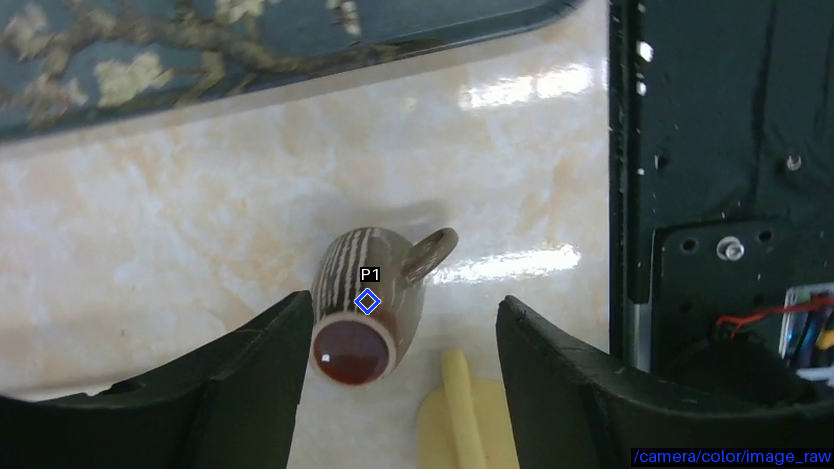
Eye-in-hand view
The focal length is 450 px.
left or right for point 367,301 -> left
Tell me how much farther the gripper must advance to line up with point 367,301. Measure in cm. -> 3.1 cm
